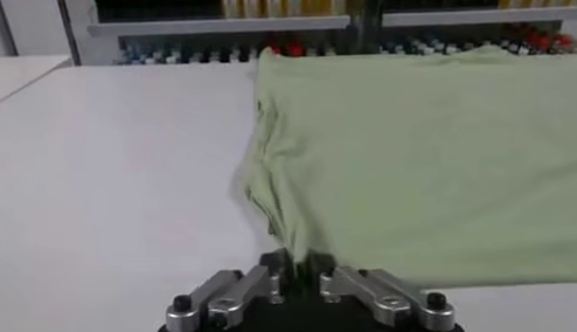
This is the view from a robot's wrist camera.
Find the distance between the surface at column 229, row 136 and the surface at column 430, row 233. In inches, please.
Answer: 7.9
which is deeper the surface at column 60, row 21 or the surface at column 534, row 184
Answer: surface at column 60, row 21
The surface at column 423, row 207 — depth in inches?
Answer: 11.0
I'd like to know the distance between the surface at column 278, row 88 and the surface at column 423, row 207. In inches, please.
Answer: 9.6
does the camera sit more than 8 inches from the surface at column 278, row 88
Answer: yep
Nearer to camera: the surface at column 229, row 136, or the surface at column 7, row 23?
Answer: surface at column 229, row 136
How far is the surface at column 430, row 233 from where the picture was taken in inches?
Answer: 10.4
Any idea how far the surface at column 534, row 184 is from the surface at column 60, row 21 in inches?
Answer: 91.0
